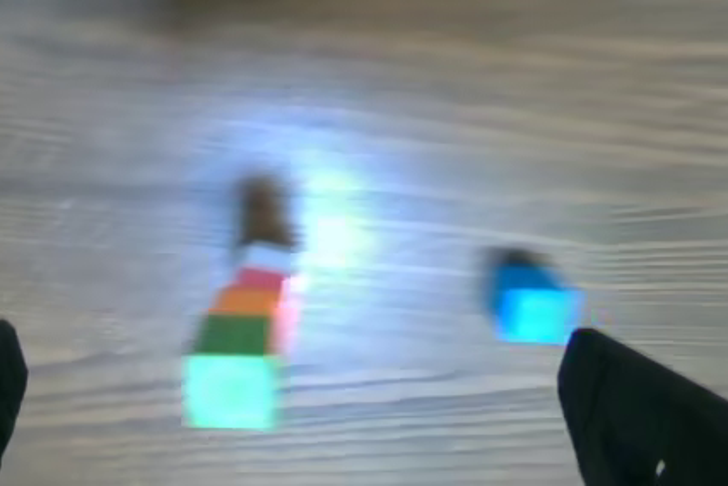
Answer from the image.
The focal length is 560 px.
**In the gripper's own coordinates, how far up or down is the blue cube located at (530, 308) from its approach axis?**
down: 87 millimeters

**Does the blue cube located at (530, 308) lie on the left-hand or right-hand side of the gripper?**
right

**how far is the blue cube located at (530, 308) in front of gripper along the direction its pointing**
about 115 millimeters

